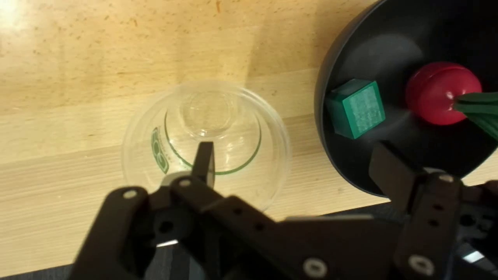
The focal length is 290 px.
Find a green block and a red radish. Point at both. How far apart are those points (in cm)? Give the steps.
Green block: at (362, 108), depth ≈ 24.6 cm
Red radish: at (443, 93), depth ≈ 23.4 cm
Gap across the image ≈ 6.3 cm
Depth gap = 24.6 - 23.4 = 1.2 cm
Straight-line distance = sqrt(gap across the image^2 + depth gap^2) = sqrt(6.3^2 + 1.2^2) = 6.4 cm
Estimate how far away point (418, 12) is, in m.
0.233
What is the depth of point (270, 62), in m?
0.253
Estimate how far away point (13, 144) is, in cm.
24.9
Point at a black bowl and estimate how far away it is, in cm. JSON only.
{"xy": [350, 174], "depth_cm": 23.9}
